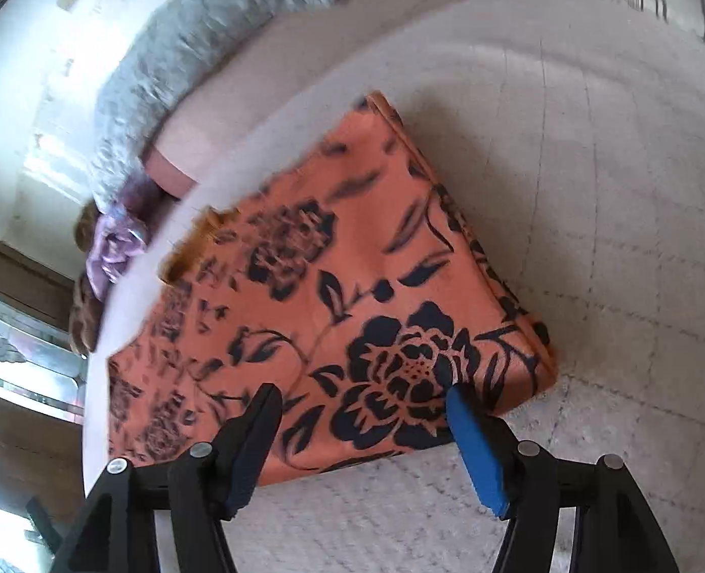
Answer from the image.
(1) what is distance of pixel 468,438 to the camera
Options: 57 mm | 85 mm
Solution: 85 mm
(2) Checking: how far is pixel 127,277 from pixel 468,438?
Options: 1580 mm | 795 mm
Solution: 795 mm
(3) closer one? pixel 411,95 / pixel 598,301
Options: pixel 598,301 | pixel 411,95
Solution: pixel 598,301
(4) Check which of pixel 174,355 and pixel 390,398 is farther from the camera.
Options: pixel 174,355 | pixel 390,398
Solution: pixel 174,355
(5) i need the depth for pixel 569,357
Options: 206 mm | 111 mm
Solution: 111 mm
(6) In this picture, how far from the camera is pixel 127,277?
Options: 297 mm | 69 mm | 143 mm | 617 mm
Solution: 617 mm
